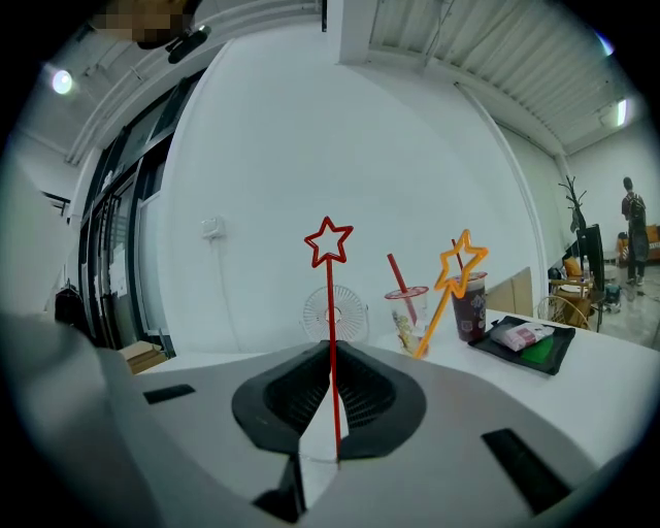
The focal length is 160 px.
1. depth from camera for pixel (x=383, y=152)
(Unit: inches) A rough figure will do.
around 23 in
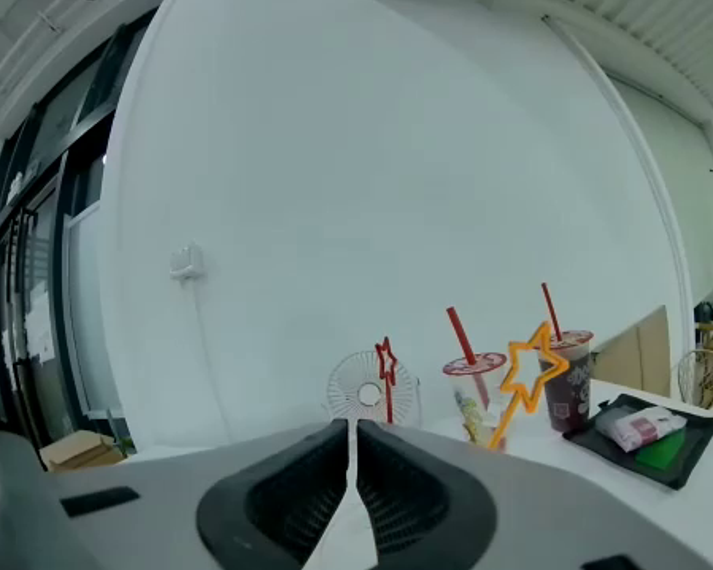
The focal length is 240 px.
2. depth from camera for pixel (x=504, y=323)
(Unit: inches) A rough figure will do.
around 22 in
